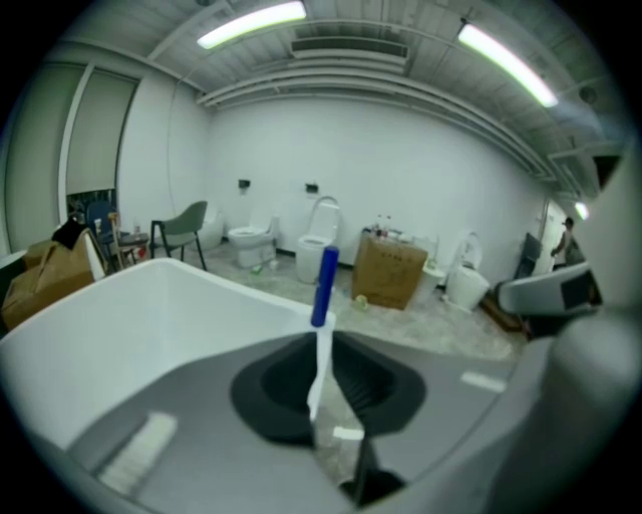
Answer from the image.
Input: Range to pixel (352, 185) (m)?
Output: 1.876 metres.
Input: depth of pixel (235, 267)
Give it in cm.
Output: 167.6 centimetres.
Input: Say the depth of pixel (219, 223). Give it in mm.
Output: 2116 millimetres.
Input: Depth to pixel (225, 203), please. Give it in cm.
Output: 230.2 centimetres.
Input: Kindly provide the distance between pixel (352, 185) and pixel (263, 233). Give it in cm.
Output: 131.7 centimetres.
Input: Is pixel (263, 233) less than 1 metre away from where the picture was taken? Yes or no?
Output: No.
